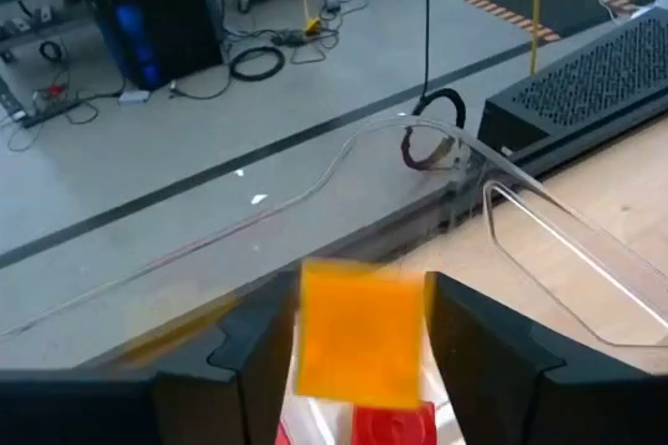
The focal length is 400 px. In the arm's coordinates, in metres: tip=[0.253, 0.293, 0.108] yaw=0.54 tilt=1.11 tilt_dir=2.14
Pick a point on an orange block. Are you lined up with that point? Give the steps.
Orange block: pixel (362, 304)
Where the gripper would land if lowered straight down: (357, 295)
Offset right in the image ≈ 0.000 m
Offset up in the image ≈ -0.008 m
Image right, in the arm's axes = (cos(yaw), sin(yaw)) = (cos(0.54), sin(0.54)) = (0.858, 0.514)
Image up, in the arm's axes = (-sin(yaw), cos(yaw)) = (-0.514, 0.858)
Move = offset right × image right + offset up × image up = 0.000 × (0.858, 0.514) + (-0.008) × (-0.514, 0.858) = (0.004, -0.007) m
Target = tip + move = (0.253, 0.293) + (0.004, -0.007) = (0.257, 0.286) m
Length of the move = √(0.004² + (-0.007)²) = 0.008 m
Lined up (within 0.02 m)? 0.008 < 0.02, so yes
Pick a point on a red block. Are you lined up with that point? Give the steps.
Red block: pixel (384, 427)
Where the gripper would land if lowered straight down: (357, 295)
Offset right in the image ≈ 0.008 m
Offset up in the image ≈ -0.018 m
Image right, in the arm's axes = (cos(yaw), sin(yaw)) = (cos(0.54), sin(0.54)) = (0.858, 0.514)
Image up, in the arm's axes = (-sin(yaw), cos(yaw)) = (-0.514, 0.858)
Move = offset right × image right + offset up × image up = 0.008 × (0.858, 0.514) + (-0.018) × (-0.514, 0.858) = (0.016, -0.011) m
Target = tip + move = (0.253, 0.293) + (0.016, -0.011) = (0.269, 0.282) m
Length of the move = √(0.016² + (-0.011)²) = 0.019 m
Lined up (within 0.02 m)? 0.019 < 0.02, so yes
